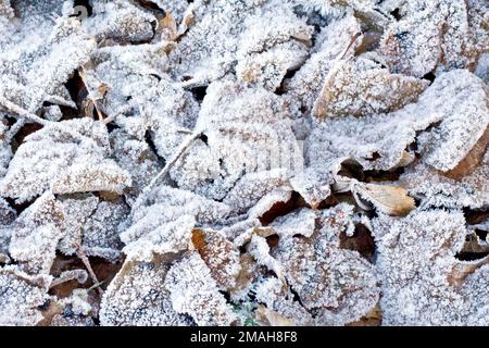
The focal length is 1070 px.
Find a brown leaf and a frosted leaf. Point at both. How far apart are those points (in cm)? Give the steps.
Brown leaf: at (387, 198), depth ≈ 35.4 cm
Frosted leaf: at (395, 132), depth ≈ 36.0 cm
Offset in the image plane ≈ 2.2 cm
Depth offset = 36.0 - 35.4 = 0.6 cm
Distance = √(offset in the image plane² + depth offset²) = √(2.2² + 0.6²) = 2.3 cm
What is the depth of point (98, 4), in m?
0.400
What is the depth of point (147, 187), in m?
0.361
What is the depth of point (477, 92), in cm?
36.3
